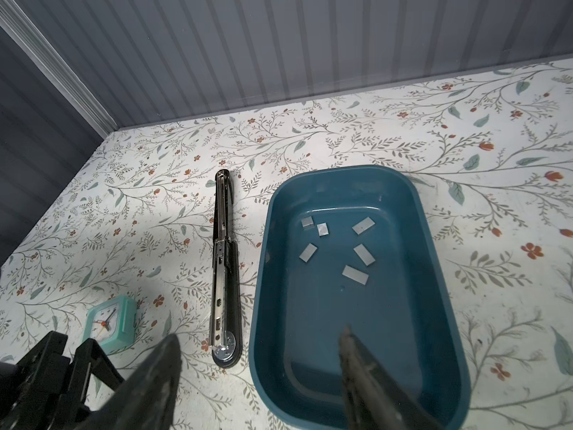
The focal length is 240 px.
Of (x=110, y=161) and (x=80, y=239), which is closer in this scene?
(x=80, y=239)

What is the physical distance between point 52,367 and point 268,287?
188mm

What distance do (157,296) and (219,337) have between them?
0.473 ft

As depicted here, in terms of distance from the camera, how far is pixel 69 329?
34.3 cm

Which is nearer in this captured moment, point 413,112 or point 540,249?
point 540,249

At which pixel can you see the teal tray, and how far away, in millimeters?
[260,297], 246 millimeters

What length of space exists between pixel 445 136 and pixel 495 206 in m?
0.126

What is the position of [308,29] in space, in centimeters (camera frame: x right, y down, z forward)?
(4.0, -33.6, 46.8)

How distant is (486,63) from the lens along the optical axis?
479mm

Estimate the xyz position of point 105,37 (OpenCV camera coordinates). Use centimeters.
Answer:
(-43.4, -39.9, 52.5)

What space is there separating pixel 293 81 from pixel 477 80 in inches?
13.10

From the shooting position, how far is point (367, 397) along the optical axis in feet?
0.255

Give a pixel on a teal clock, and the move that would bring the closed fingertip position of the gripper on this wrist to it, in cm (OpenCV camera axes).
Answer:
(111, 323), offset (-22.7, 9.0, 21.2)

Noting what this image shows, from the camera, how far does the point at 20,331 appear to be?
36.1cm

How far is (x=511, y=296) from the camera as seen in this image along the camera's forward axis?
262mm

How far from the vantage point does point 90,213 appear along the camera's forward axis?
19.46 inches

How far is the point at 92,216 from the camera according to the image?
48.6 centimetres

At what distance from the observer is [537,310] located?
25.2 cm

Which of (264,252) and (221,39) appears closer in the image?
(264,252)
